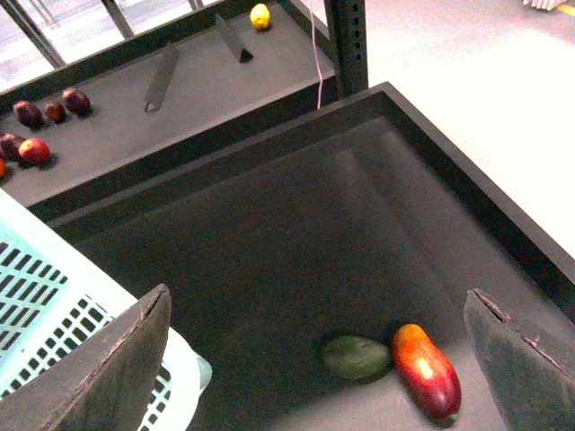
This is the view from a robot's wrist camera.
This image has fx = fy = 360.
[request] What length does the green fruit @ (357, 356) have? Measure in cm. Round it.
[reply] 10 centimeters
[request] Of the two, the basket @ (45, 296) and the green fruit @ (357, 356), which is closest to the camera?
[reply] the basket
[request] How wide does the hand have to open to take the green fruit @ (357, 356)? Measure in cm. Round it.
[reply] 6 centimeters
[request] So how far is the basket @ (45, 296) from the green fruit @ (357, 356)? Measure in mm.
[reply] 401 millimeters
